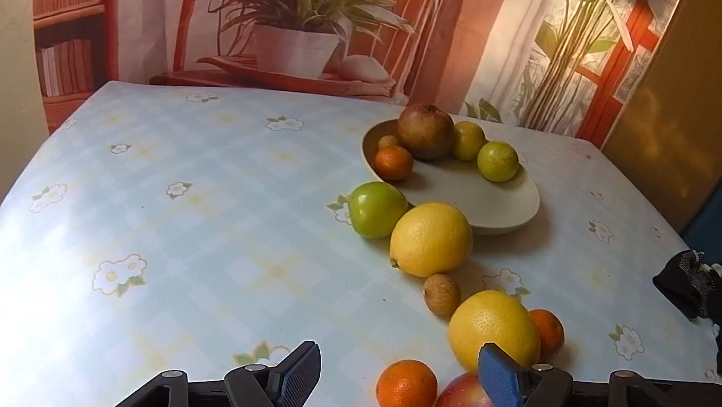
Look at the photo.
Suppose a leash fixed at the camera lets a toy go as far as the green fruit at (378,206) at most. Could the toy get to the small bright orange mandarin at (406,384)?
=> yes
With depth measured from the camera, does `depth(the small bright orange mandarin at (406,384)) < depth(the green fruit at (378,206))` hold?
=> yes
